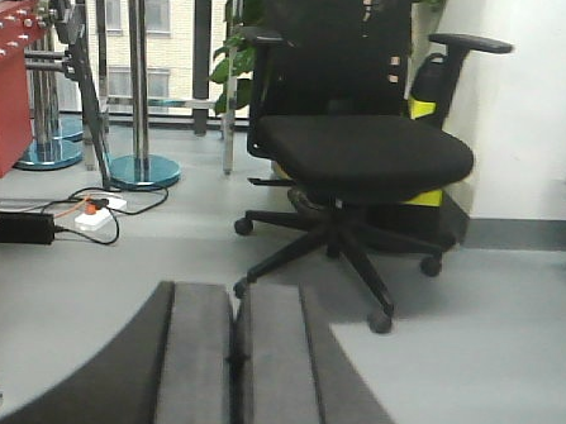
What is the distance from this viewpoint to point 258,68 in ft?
5.142

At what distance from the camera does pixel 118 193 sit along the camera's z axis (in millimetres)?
2321

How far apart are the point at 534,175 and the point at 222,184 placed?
1116 millimetres

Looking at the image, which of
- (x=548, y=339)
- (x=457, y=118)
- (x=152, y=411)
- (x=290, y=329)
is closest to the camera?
(x=152, y=411)

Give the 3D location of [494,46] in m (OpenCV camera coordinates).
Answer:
(0.521, -0.414, 1.607)

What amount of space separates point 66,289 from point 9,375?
1.202 feet

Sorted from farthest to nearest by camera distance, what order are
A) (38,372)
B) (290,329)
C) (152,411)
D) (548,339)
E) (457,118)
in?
(457,118) > (548,339) > (38,372) > (290,329) > (152,411)

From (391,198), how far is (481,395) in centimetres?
48.4

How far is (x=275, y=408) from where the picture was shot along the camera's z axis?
0.274 feet

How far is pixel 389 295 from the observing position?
5.449 ft

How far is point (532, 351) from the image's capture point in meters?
1.646

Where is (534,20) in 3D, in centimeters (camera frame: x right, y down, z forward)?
(71.7, -55.0, 186.7)

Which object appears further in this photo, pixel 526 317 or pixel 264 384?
pixel 526 317

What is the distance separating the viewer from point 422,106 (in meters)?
1.976

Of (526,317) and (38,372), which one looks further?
(526,317)

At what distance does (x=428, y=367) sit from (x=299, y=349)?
152.9 cm

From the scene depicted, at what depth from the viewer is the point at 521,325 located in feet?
5.729

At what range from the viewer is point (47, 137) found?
8.230ft

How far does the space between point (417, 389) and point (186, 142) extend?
1.814 meters

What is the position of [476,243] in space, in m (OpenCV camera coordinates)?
(0.632, 0.102, 2.140)

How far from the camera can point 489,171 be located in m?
2.043

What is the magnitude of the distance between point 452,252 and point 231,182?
0.894 m
